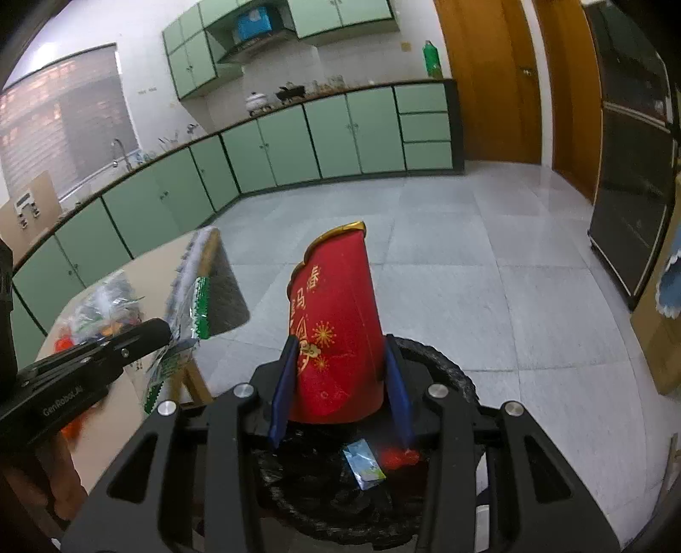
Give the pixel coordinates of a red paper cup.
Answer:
[336, 323]

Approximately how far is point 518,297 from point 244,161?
241.1cm

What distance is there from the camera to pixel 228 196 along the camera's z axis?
7.507ft

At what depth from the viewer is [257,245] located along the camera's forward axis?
1495 millimetres

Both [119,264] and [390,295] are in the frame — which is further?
[119,264]

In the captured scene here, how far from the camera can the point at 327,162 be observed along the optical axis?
6.578 ft

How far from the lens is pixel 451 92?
53.13 inches

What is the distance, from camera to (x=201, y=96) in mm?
2172

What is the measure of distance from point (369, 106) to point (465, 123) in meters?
0.951

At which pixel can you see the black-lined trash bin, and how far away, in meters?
(447, 374), 0.342 meters

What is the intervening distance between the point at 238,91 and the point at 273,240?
2061mm

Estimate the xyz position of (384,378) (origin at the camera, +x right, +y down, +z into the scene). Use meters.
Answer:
(0.018, 0.042, 0.105)

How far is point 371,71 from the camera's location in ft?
5.810

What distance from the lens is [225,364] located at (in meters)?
0.824

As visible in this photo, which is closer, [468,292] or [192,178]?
[468,292]

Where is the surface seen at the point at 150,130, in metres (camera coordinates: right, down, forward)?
(-1.867, -1.448, 1.711)

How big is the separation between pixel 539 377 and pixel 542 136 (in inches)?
91.80

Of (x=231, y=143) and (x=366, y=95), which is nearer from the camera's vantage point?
(x=366, y=95)

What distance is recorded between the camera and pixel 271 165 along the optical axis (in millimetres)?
2146
